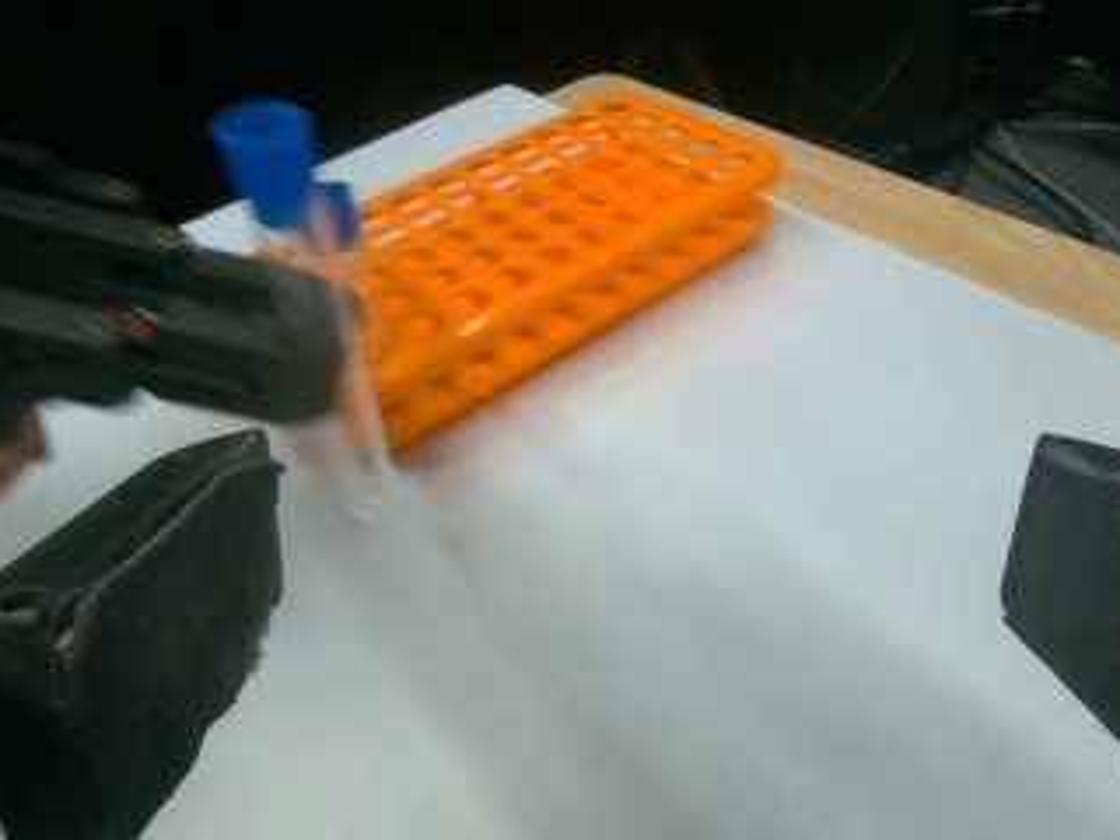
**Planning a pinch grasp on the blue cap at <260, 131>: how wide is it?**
0.6 inches

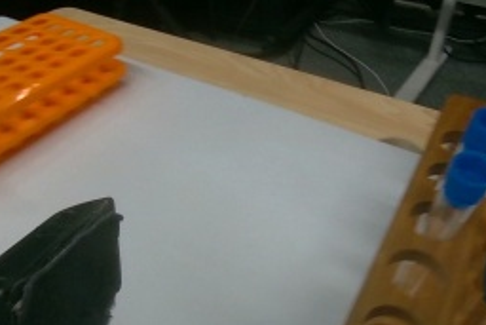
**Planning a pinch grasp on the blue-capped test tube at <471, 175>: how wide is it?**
0.5 inches

